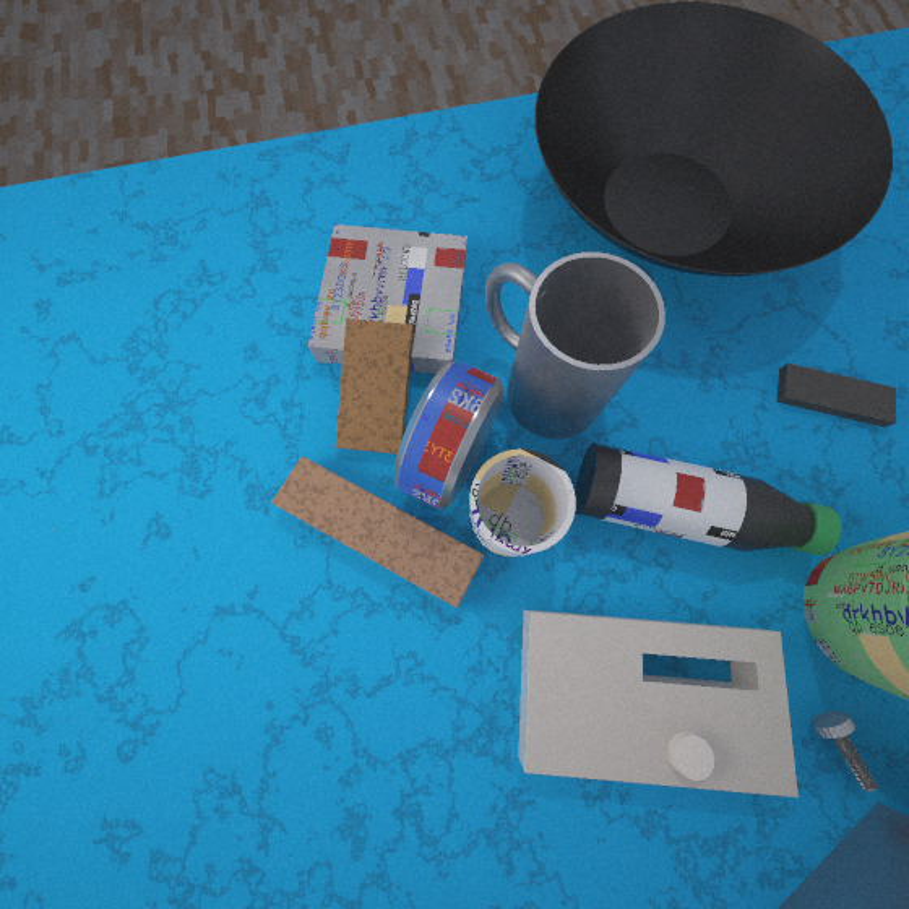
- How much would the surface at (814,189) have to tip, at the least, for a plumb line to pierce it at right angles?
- 44°
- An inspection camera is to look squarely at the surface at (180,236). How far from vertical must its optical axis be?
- 0°
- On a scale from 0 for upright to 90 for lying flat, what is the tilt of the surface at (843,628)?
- 6°
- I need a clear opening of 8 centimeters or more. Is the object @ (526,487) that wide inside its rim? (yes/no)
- No
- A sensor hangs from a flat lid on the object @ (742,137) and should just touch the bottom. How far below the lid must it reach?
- 7 centimeters
